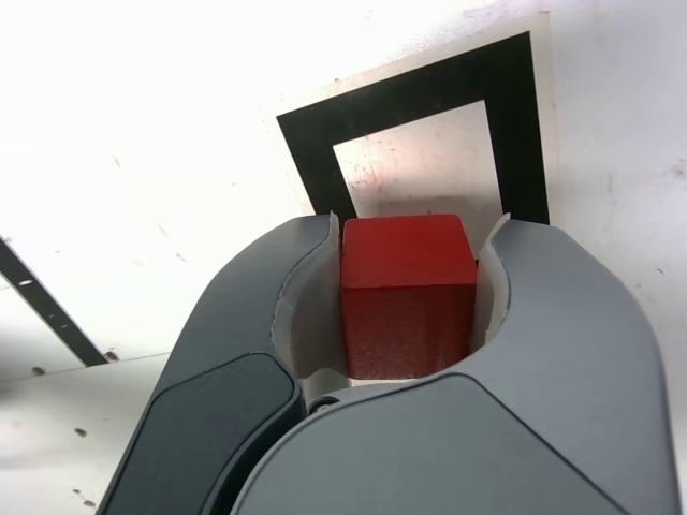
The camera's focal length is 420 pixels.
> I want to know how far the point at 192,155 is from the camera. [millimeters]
184 millimeters.
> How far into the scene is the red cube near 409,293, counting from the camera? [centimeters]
12 centimeters.
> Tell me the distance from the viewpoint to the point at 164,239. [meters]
0.21 meters.
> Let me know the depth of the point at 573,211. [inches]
7 inches.
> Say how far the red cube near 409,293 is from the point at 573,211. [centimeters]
10 centimeters.
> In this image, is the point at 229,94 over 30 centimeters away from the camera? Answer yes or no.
No.
